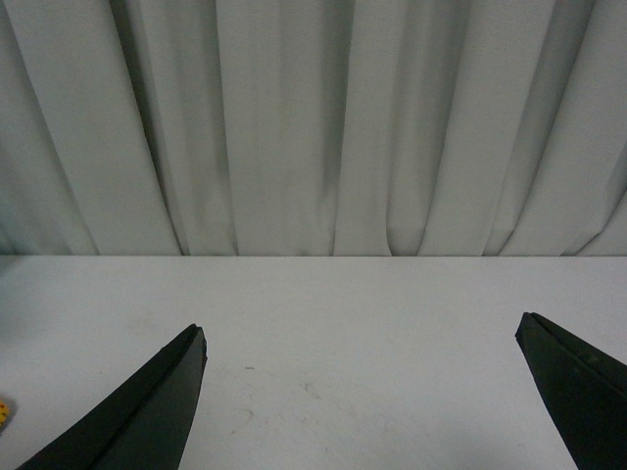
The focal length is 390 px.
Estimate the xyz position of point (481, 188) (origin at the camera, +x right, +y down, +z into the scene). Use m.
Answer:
(0.219, -0.067, 0.509)

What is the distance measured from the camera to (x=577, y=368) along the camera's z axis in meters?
0.08

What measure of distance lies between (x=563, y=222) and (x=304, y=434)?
17.79 inches

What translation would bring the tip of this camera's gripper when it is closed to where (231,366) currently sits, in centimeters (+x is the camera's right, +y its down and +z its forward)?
(-9.7, 11.5, 32.2)

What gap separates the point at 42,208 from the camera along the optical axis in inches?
21.98

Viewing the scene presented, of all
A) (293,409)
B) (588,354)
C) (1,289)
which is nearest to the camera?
(588,354)

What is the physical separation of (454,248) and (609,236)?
225mm

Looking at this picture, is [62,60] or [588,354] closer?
[588,354]

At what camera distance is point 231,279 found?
1.820 ft

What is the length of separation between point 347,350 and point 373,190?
208 mm

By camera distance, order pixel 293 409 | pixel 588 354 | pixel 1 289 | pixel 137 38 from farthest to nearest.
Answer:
pixel 1 289 > pixel 137 38 > pixel 293 409 > pixel 588 354

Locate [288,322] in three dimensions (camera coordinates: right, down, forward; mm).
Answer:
(-31, 102, 481)

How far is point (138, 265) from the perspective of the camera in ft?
1.92

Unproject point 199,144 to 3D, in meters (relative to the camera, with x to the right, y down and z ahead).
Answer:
(-0.145, -0.121, 0.494)

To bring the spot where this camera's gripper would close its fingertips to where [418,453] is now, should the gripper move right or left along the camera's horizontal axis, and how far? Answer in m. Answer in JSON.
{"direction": "right", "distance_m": 0.083}

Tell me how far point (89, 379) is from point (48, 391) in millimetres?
38

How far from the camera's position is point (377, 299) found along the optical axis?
51.8 centimetres

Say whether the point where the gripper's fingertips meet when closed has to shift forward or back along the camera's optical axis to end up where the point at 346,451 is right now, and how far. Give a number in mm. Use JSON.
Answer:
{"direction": "forward", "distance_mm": 238}

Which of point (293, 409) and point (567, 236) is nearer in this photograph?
point (293, 409)

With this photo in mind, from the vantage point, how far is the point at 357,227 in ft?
1.84

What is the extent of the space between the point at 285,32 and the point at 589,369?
42.3cm

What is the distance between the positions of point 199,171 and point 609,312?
559mm

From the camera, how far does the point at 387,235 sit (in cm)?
57.7

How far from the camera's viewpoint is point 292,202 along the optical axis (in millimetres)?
537

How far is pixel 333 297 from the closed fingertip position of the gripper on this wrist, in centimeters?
42.6

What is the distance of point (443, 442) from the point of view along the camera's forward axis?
13.63 inches

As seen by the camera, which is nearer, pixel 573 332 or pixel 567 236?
pixel 573 332
